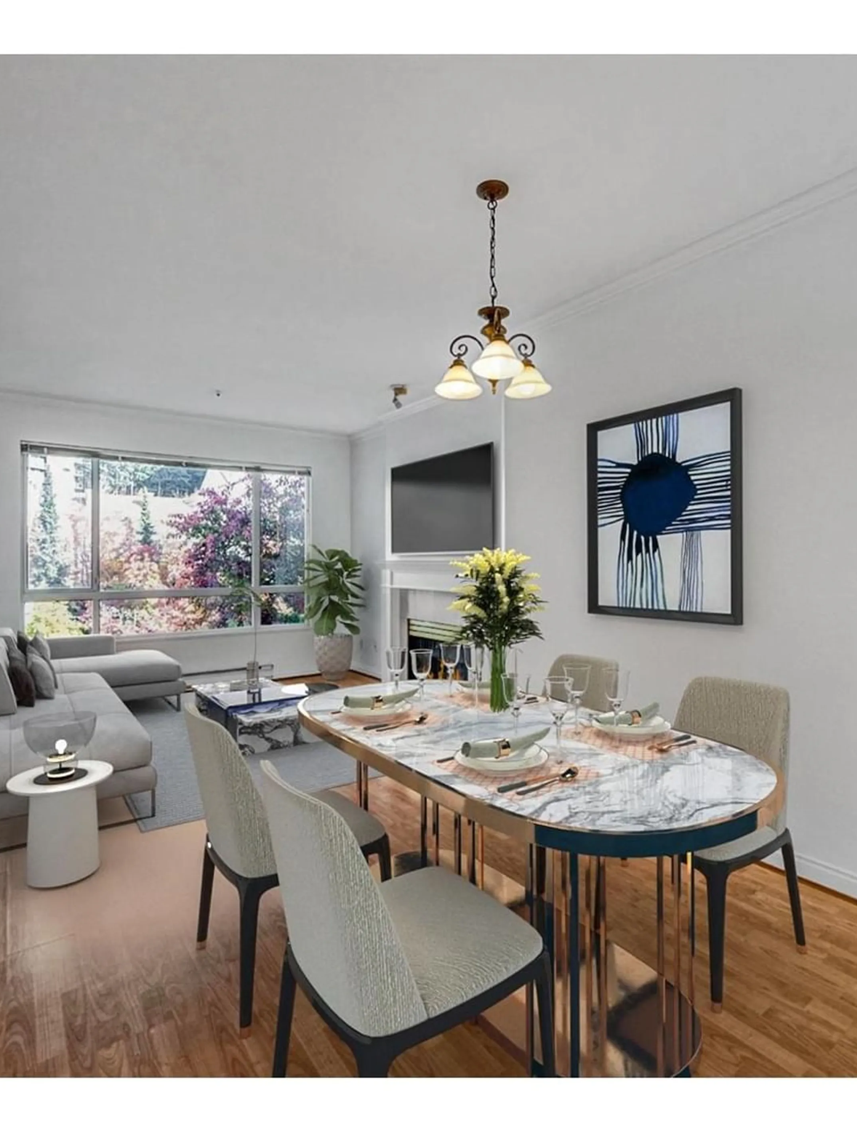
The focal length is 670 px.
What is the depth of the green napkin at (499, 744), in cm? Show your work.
Endpoints: (460, 752), (547, 735)
Actual size ≈ 22.5 cm
Apparent size = sqrt((547 - 460)^2 + (752 - 735)^2) = 89 px
Distance = focal length * actual size / apparent size = 670 * 22.5 / 89 = 169.4 cm
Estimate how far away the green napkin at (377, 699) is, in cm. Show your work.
Endpoints: (343, 702), (415, 694)
Actual size ≈ 24.8 cm
Apparent size = sqrt((415 - 343)^2 + (702 - 694)^2) = 72 px
Distance = focal length * actual size / apparent size = 670 * 24.8 / 72 = 230.8 cm
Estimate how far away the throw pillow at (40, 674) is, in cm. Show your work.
Endpoints: (29, 648), (46, 699)
Actual size ≈ 34.1 cm
Apparent size = sqrt((46 - 29)^2 + (699 - 648)^2) = 54 px
Distance = focal length * actual size / apparent size = 670 * 34.1 / 54 = 423.1 cm
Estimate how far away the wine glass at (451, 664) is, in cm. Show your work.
Endpoints: (453, 642), (453, 682)
Actual size ≈ 15.5 cm
Apparent size = 682 - 642 = 40 px
Distance = focal length * actual size / apparent size = 670 * 15.5 / 40 = 259.6 cm
